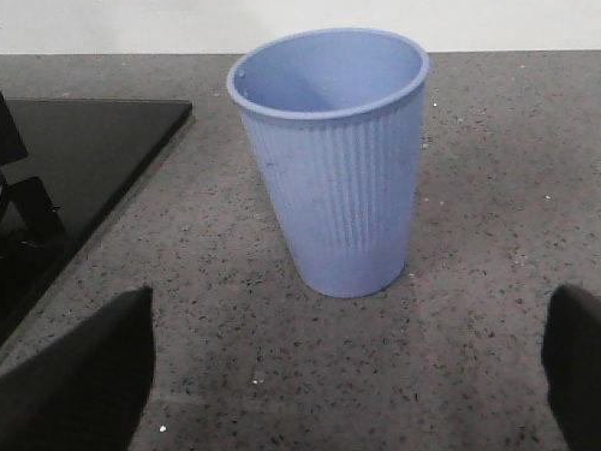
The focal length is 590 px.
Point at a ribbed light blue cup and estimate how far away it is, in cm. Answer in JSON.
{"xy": [334, 160], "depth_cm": 21.5}
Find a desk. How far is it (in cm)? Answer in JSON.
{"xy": [545, 196], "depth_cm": 32.8}
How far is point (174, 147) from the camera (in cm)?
40.8
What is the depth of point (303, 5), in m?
0.494
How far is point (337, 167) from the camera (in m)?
0.218
